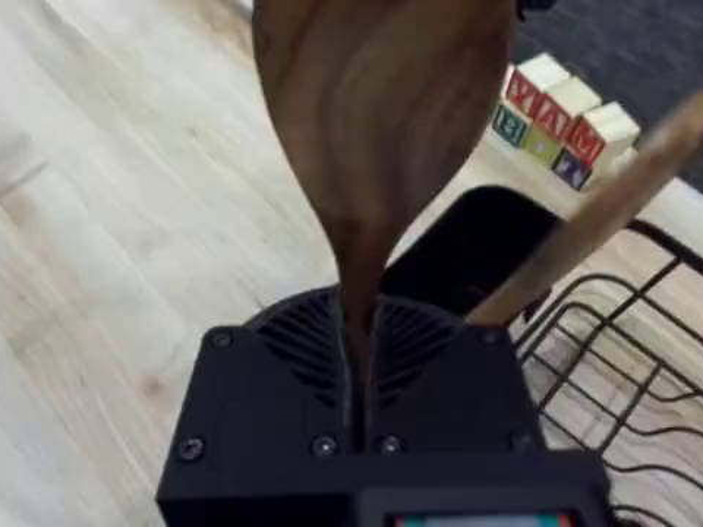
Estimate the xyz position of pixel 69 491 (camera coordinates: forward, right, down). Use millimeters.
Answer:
(308, -161, 130)

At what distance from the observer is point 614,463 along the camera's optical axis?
1.065 ft

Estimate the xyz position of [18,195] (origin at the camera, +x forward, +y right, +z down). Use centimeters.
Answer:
(39.9, -24.9, -5.1)

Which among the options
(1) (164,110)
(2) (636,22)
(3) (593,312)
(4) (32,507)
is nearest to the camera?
(4) (32,507)

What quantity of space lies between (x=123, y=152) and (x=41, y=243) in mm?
93

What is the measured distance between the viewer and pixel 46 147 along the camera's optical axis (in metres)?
0.422

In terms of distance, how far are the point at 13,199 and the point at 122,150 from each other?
0.086 meters

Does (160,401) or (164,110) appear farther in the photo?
(164,110)

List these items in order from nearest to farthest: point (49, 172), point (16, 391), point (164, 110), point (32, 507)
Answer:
point (32, 507)
point (16, 391)
point (49, 172)
point (164, 110)

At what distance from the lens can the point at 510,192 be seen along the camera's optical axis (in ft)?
0.850

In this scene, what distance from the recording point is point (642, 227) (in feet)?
0.967

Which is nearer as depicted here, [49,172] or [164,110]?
[49,172]

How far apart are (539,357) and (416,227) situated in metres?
0.125

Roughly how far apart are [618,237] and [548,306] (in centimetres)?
8.7

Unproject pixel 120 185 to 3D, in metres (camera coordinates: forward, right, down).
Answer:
(0.407, -0.176, -0.060)

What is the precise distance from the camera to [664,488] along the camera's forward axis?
1.048ft

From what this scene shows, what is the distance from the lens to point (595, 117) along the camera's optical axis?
37.7cm

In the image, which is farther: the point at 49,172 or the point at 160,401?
the point at 49,172

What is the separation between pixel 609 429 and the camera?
1.095ft

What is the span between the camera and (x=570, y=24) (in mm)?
1820

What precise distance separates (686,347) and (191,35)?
47.4 centimetres

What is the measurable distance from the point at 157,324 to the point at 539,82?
0.320m

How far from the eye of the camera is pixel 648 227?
0.294 m
